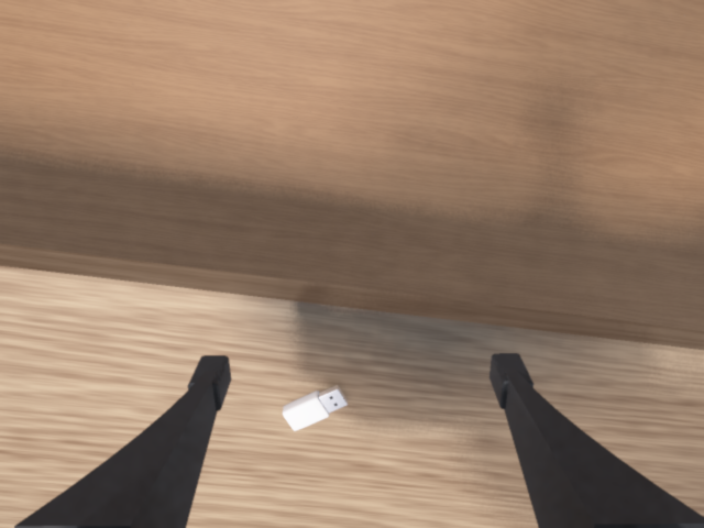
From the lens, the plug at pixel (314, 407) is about 0.30 m away.
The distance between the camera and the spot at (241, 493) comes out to 0.34 m.
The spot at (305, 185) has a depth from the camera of 1.03 m.
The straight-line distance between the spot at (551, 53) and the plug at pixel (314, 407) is 0.87 m.
